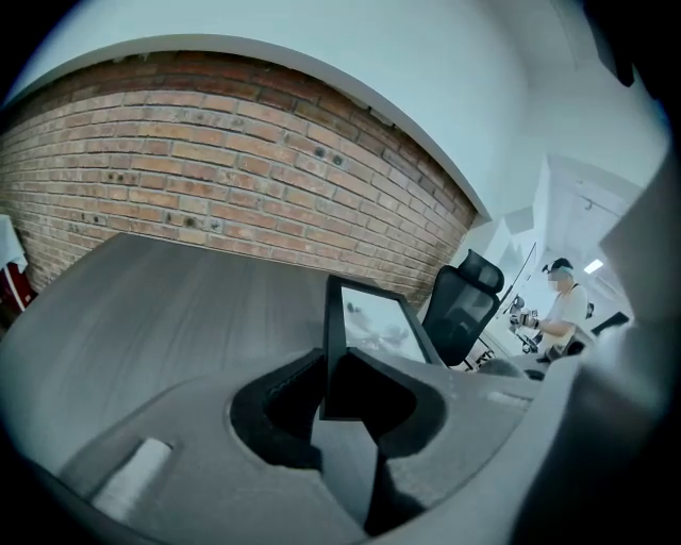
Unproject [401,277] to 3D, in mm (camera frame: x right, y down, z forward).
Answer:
(395, 35, 970)

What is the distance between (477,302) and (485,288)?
105mm

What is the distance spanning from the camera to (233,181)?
1.458 ft

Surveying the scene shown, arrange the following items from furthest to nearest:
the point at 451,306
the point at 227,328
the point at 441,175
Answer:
1. the point at 451,306
2. the point at 441,175
3. the point at 227,328

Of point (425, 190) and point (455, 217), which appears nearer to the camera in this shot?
point (425, 190)

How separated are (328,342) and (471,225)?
54.74 inches

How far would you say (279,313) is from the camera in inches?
16.11

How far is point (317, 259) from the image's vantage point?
708 mm

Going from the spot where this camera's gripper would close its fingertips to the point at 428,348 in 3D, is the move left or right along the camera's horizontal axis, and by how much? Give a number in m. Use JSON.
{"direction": "right", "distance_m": 0.086}

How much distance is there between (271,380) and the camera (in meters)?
0.064

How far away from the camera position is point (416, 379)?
0.063 m

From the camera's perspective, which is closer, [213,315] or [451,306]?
[213,315]

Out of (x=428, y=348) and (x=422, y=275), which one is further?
(x=422, y=275)

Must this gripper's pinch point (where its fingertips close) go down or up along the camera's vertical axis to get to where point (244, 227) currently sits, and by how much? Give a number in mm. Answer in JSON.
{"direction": "up", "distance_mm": 218}

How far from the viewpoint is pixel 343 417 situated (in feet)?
0.276

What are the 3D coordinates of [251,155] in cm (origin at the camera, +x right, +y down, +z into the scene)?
(-28.7, -38.3, 42.4)

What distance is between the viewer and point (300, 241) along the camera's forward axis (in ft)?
2.094

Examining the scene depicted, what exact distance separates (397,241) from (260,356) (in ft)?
2.570

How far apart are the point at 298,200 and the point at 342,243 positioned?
26.2cm

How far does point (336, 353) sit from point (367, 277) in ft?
2.520

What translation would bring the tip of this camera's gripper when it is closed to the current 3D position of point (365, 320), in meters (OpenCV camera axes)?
(0.019, -0.004, 0.045)

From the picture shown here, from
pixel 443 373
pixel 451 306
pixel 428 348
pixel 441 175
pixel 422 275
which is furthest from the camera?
pixel 422 275

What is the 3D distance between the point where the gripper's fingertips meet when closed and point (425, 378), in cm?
5.7

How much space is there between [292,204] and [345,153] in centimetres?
27.8

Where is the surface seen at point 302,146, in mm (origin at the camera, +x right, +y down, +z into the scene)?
(-124, -432, 463)

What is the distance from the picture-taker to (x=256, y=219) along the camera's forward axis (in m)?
0.538

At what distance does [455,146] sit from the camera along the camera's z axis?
486 mm
